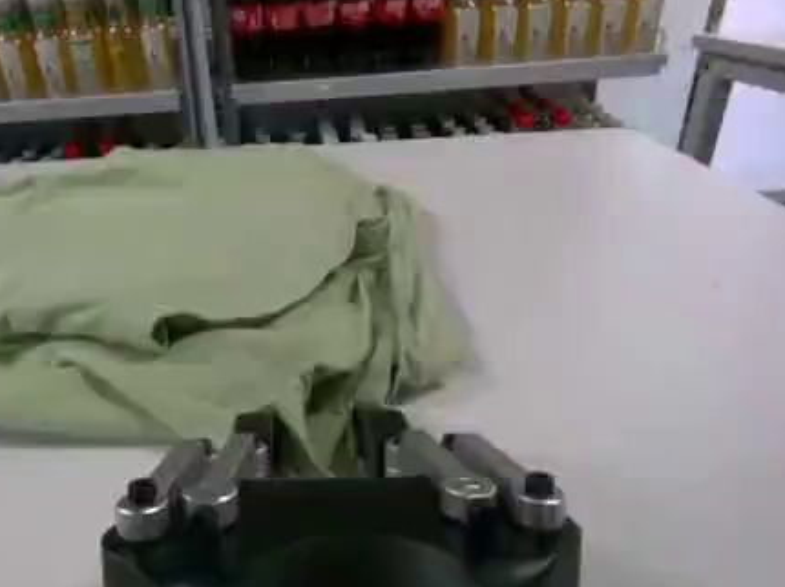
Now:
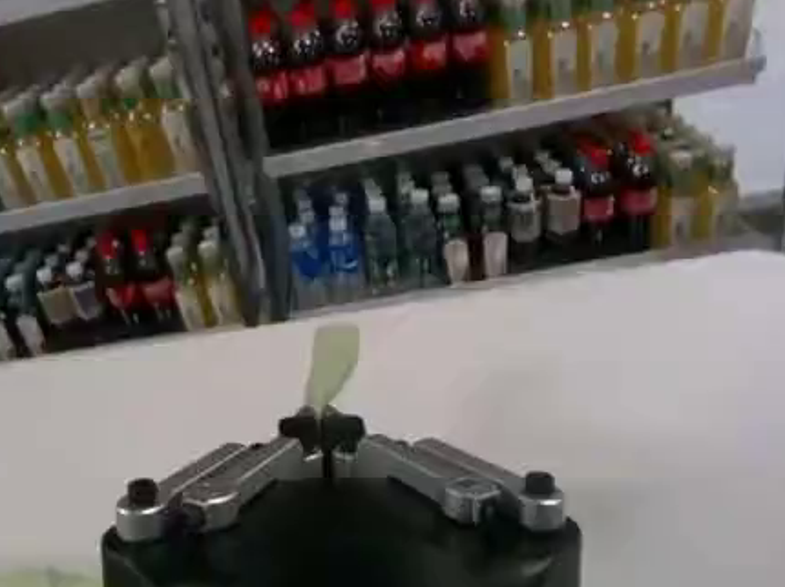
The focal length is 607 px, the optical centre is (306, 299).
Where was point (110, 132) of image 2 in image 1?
[91, 40]
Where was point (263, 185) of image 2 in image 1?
[229, 107]
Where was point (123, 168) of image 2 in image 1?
[99, 76]
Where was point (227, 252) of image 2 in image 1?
hidden
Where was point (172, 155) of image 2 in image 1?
[148, 70]
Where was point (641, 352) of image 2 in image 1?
[521, 169]
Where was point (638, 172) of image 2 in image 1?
hidden
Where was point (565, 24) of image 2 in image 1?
[508, 0]
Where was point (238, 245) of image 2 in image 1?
hidden
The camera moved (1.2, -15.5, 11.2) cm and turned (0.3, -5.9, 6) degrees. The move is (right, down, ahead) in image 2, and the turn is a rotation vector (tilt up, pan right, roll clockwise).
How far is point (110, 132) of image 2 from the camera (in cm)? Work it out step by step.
Same point in image 1: (91, 40)
Lens distortion: small
Without the rotation = (91, 40) rotated by (-0.3, 5.9, -6) degrees = (135, 72)
Disparity in y = 72 - 132 = -60 px
Pixels from centre = 72 - 299 = -227 px
Depth = (focal length × move down - pixels from centre × move ahead) / disparity = (607 × (-15.5) - (-227) × 11.2) / (-60) = (-9408.5 - (-2542.4)) / (-60) = -6866.1 / (-60) = 114.4 cm
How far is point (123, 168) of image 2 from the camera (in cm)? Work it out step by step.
Same point in image 1: (99, 76)
Lens distortion: small
Without the rotation = (99, 76) rotated by (-0.3, 5.9, -6) degrees = (146, 105)
Disparity in y = 105 - 168 = -63 px
Pixels from centre = 105 - 299 = -194 px
Depth = (focal length × move down - pixels from centre × move ahead) / disparity = (607 × (-15.5) - (-194) × 11.2) / (-63) = (-9408.5 - (-2172.8)) / (-63) = -7235.7 / (-63) = 114.9 cm
